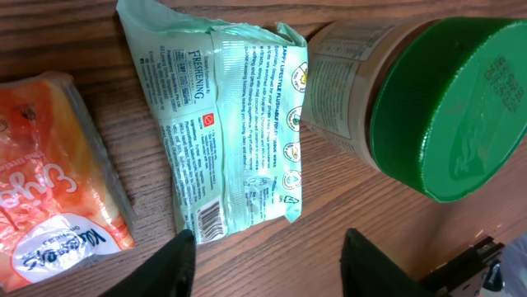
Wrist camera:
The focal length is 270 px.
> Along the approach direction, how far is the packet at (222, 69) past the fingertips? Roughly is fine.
4 cm
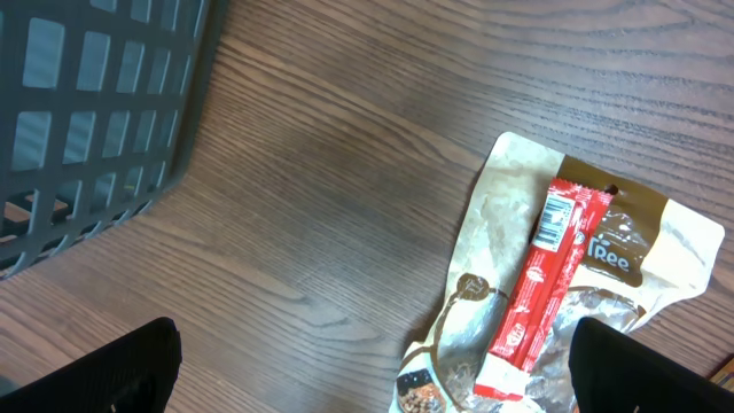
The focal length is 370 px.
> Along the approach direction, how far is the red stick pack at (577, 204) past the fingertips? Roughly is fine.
12 cm
